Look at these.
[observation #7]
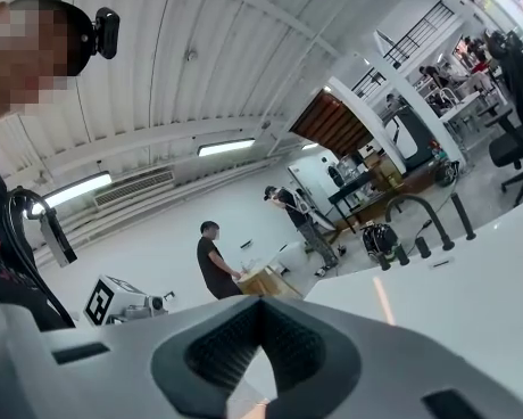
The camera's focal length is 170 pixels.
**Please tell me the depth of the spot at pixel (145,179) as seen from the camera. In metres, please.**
2.20 metres

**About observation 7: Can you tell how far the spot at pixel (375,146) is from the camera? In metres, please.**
3.05 metres

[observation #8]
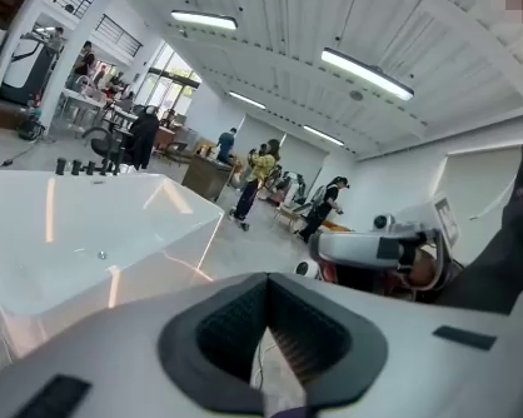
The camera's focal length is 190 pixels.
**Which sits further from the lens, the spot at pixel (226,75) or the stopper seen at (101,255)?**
the spot at pixel (226,75)

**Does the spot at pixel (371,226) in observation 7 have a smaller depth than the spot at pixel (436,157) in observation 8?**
yep

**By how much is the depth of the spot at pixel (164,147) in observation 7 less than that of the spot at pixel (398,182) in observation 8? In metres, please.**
0.83 metres

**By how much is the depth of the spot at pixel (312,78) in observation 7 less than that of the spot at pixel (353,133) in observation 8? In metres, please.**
1.55 metres

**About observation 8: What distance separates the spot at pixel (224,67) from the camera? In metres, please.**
3.76 metres

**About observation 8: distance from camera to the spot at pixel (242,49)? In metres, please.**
2.46 metres

